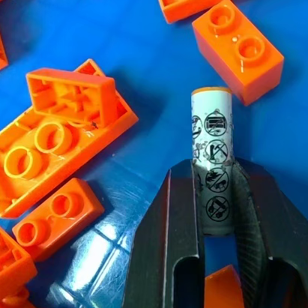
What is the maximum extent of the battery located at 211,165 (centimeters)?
4.6
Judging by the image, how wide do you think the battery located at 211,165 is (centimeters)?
1.2
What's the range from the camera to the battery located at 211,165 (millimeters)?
92
